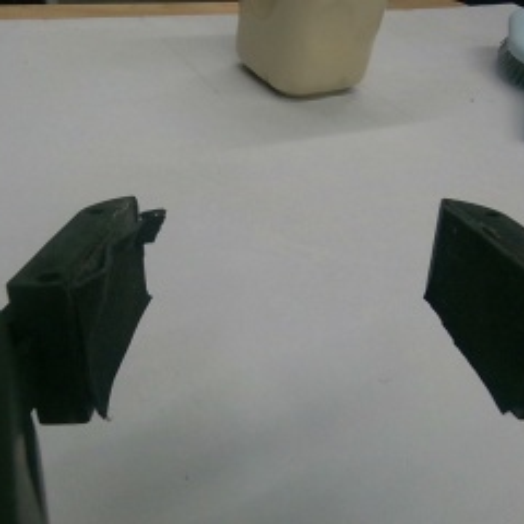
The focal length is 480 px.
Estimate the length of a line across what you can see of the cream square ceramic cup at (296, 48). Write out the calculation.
True size ≈ 9.4 cm
Edges: (239, 48), (372, 48)
Size in the image = 372 − 239 = 133 px
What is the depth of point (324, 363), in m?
0.174
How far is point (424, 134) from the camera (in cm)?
32.7
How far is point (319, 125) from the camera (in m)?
0.313
